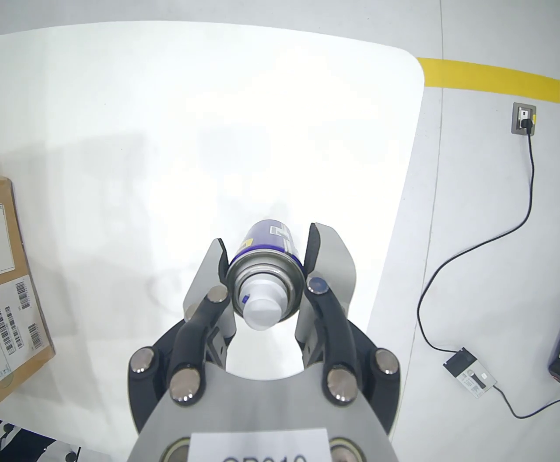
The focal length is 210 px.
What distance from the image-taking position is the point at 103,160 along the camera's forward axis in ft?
0.669

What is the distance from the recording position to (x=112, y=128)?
0.644 feet

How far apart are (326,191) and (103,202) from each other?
0.227m

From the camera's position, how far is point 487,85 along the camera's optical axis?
0.696 metres

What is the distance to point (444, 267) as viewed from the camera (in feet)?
2.577

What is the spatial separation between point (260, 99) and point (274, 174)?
0.228 feet

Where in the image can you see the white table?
(218,109)

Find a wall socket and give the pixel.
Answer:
(522, 114)

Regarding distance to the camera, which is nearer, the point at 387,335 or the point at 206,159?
the point at 206,159

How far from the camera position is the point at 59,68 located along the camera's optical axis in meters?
0.183

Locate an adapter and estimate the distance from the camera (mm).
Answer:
[470, 378], 833 mm

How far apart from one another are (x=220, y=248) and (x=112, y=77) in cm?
20.9

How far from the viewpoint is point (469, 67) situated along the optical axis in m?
0.687

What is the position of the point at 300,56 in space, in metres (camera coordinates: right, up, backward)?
(0.025, 0.156, -0.181)

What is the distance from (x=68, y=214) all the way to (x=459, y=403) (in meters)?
1.595

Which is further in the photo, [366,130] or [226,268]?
[366,130]

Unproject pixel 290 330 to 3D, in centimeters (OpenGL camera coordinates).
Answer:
(2.0, -11.6, -24.6)

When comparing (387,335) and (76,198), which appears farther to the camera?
(387,335)

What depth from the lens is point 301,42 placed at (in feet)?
0.586

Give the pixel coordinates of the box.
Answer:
[17,271]

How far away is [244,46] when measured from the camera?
0.589 ft

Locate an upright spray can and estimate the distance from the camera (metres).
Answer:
(266, 274), 0.098 metres
